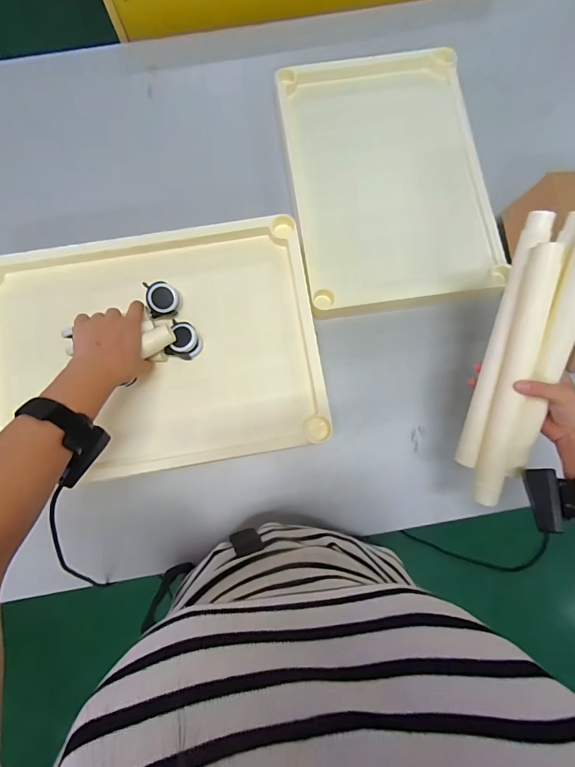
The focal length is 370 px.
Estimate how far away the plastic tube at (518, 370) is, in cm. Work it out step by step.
Opposite edges: (549, 242), (481, 505)
True size: about 32.3 cm
Size in the image = sqrt((549 - 481)^2 + (505 - 242)^2) = 272 px
Depth = focal length * true size / size in the image = 370 * 32.3 / 272 = 43.9 cm
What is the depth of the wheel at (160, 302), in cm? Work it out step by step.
Opposite edges: (162, 281), (162, 318)
True size: about 5.3 cm
Size in the image = 318 - 281 = 37 px
Depth = focal length * true size / size in the image = 370 * 5.3 / 37 = 53.0 cm
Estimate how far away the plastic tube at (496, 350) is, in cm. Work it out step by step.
Opposite edges: (543, 210), (460, 465)
True size: about 32.7 cm
Size in the image = sqrt((543 - 460)^2 + (465 - 210)^2) = 268 px
Depth = focal length * true size / size in the image = 370 * 32.7 / 268 = 45.1 cm
